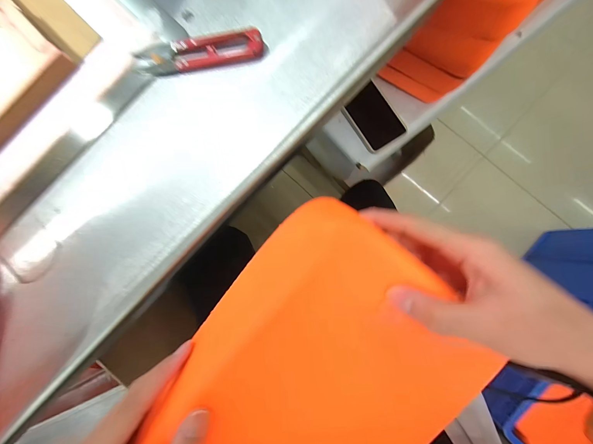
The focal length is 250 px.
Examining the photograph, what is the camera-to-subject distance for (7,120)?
0.22 meters

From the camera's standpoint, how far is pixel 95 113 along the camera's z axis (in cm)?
26.4

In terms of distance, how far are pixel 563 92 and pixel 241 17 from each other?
6.214 ft

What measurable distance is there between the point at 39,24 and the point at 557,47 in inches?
79.63

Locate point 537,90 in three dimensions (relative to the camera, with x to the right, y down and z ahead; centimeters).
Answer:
(136.3, -74.5, 141.8)

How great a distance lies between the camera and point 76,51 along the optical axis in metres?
0.23

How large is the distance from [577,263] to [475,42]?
0.86 m

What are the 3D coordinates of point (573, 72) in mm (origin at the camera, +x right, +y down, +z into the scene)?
(1445, -781, 1309)

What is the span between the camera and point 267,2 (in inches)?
16.87

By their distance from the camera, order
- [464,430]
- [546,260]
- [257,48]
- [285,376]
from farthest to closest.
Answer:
[546,260]
[464,430]
[257,48]
[285,376]

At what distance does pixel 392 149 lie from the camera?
1.575 ft

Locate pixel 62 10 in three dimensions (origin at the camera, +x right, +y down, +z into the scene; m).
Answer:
(-0.221, -0.200, 0.237)

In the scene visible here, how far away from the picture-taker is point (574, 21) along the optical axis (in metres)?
1.20

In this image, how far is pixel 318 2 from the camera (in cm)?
43.3

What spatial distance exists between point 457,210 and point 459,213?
0.049 feet

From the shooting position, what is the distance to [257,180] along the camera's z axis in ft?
0.74

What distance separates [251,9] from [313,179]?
70.5 centimetres

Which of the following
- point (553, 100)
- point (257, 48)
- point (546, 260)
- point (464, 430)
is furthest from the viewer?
point (553, 100)

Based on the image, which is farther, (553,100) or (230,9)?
(553,100)

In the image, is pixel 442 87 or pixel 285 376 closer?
pixel 285 376

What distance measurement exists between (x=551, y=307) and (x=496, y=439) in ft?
0.85

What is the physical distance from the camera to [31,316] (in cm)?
24.3

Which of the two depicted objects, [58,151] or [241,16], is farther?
[241,16]
